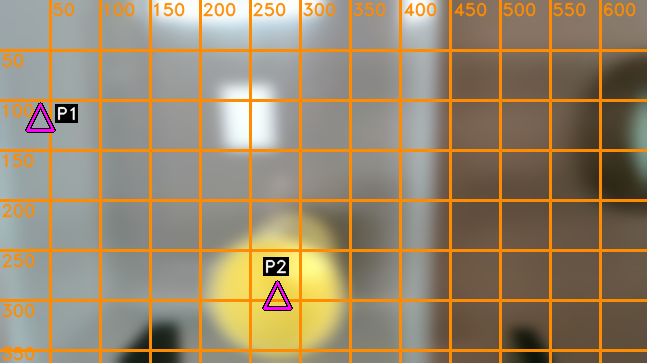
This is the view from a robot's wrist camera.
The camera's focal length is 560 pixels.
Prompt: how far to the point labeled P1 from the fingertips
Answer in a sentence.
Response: That's about 10.8 inches.

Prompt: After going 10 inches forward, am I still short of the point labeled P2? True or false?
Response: false

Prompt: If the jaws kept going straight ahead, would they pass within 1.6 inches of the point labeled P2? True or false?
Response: false

